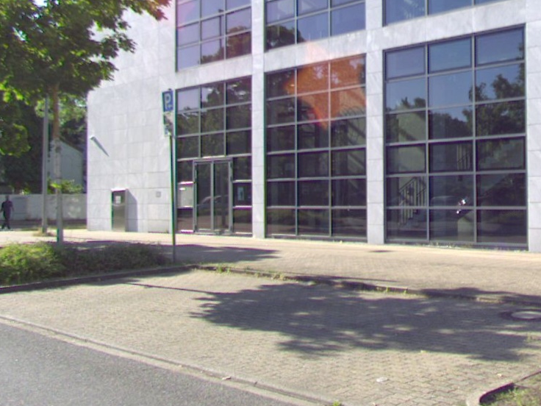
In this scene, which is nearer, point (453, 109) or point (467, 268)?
point (467, 268)

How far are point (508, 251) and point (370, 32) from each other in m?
7.29

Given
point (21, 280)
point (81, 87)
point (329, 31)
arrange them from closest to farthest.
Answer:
point (21, 280), point (81, 87), point (329, 31)

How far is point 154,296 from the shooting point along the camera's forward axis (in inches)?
474

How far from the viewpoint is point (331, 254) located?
1833 centimetres

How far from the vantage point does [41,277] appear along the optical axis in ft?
45.1

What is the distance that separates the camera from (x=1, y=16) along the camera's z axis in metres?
15.2

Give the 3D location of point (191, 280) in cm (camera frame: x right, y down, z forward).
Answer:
(-138, 138, 1396)

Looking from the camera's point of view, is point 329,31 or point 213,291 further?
point 329,31

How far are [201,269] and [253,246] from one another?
24.3 feet

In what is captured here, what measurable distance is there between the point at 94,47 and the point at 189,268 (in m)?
4.58

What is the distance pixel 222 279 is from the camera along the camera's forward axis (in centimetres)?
1396

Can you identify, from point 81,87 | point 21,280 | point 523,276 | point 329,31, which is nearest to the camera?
point 523,276

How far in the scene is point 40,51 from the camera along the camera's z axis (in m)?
14.5

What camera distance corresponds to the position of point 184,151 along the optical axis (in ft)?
93.1

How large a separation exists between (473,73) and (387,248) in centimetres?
520

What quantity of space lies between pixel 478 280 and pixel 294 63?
12664 millimetres

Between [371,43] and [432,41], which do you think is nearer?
[432,41]

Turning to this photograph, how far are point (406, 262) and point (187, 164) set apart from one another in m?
13.6

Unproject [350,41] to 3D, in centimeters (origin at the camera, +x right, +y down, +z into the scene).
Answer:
(232, -453, 2095)

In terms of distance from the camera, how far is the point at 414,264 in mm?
14918

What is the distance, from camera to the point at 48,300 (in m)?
12.2

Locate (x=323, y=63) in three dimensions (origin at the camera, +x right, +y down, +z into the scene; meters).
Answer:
(1.59, -4.05, 21.88)
